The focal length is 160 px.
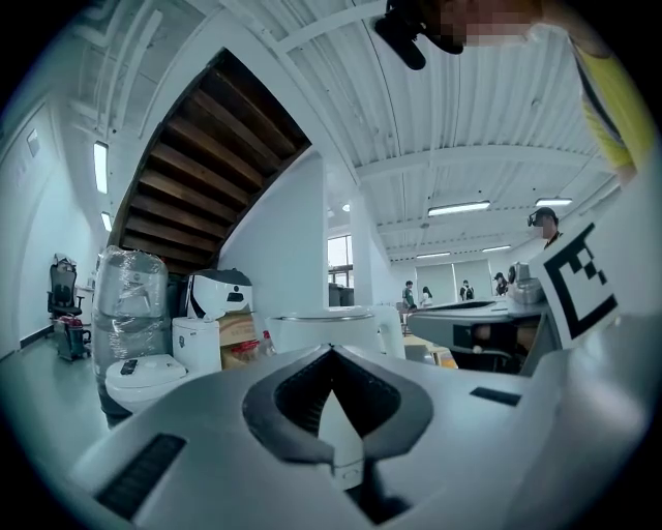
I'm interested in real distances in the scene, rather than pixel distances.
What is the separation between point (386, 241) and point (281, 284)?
3789 millimetres

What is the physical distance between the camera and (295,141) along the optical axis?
147.5cm

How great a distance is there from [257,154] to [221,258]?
158.8 cm

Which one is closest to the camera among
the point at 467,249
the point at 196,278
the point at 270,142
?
the point at 196,278

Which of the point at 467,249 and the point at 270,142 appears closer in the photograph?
the point at 270,142

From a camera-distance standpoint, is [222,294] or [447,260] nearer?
[222,294]

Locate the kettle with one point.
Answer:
[332, 326]

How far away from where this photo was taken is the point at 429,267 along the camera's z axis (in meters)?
4.289

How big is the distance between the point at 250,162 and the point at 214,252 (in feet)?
4.411

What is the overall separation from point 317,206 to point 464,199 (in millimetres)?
3018

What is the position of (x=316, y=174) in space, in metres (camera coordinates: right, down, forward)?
(-0.156, -1.002, 1.562)

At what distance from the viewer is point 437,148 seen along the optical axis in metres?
1.566

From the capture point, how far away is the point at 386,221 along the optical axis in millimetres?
3561

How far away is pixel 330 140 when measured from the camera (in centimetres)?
137.3

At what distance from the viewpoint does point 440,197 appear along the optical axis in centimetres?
254.1

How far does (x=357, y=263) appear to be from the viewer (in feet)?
7.009

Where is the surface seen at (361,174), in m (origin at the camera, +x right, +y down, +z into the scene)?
(0.440, -1.292, 1.997)

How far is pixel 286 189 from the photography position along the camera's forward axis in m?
1.729
